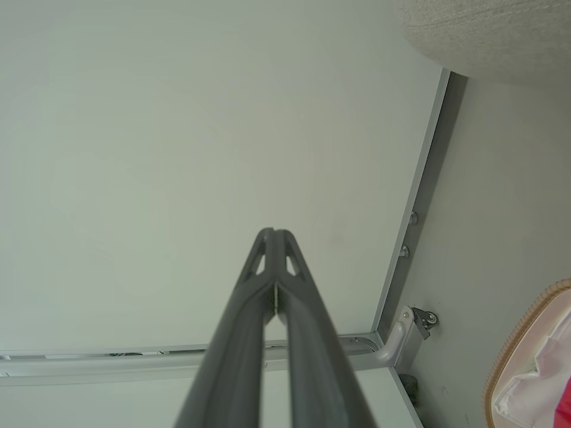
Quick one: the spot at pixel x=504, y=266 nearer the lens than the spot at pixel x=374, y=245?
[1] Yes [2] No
[1]
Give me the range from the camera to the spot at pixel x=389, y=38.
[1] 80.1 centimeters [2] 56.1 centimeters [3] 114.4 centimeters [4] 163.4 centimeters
[2]
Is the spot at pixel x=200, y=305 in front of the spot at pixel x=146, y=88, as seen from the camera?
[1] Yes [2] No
[2]
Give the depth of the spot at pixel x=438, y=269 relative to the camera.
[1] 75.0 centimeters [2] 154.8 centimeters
[1]
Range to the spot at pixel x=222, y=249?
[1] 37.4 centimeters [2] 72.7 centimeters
[2]
